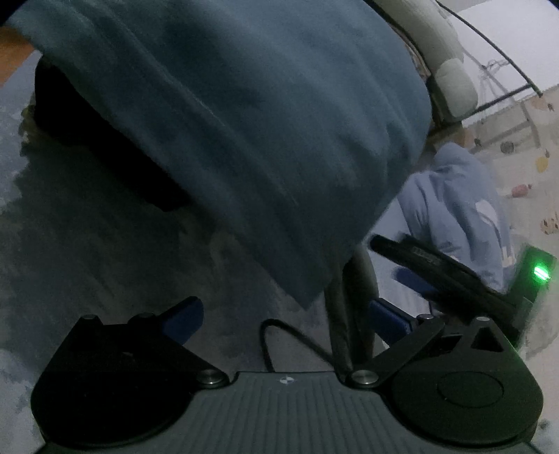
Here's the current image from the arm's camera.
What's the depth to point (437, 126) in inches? 38.5 inches
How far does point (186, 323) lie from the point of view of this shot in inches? 4.3 inches
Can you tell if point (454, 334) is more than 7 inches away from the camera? no
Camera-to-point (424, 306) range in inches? 19.1 inches
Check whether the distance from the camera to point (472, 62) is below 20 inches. no
